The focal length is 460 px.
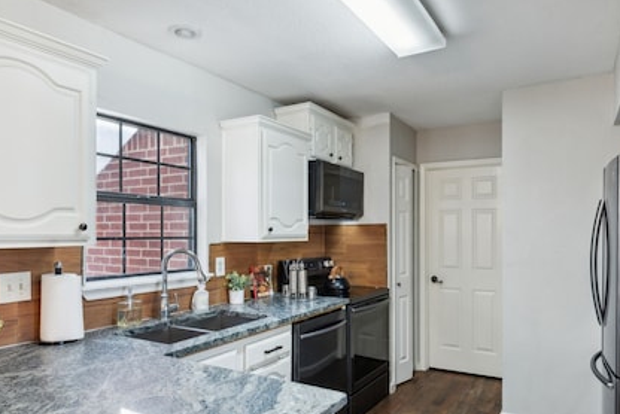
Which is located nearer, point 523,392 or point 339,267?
point 523,392

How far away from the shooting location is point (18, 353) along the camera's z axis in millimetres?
1836

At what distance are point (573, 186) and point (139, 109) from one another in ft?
8.97

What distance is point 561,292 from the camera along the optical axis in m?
2.99

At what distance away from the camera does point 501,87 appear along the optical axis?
323 cm

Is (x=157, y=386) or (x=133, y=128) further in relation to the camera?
(x=133, y=128)

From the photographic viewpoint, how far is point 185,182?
2.99 meters

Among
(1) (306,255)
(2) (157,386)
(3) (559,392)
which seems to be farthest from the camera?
(1) (306,255)

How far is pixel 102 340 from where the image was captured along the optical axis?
2068 mm

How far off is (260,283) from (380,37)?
187cm

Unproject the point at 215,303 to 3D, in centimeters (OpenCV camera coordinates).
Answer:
(-62, 64, 299)

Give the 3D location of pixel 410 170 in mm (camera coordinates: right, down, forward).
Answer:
(981, -343, 4454)

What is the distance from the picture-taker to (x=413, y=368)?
4302 mm

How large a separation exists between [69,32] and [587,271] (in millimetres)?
3270

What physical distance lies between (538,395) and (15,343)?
10.2 feet

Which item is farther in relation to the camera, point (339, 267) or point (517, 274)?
point (339, 267)

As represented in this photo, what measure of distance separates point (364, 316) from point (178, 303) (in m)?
1.38

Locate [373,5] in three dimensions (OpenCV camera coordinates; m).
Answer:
(0.27, -0.83, 1.96)

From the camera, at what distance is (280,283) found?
139 inches

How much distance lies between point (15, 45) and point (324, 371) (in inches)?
90.6

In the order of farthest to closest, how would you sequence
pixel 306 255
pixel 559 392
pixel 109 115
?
pixel 306 255 > pixel 559 392 > pixel 109 115

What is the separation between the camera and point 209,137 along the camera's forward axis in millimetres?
3031

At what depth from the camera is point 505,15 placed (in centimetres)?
223
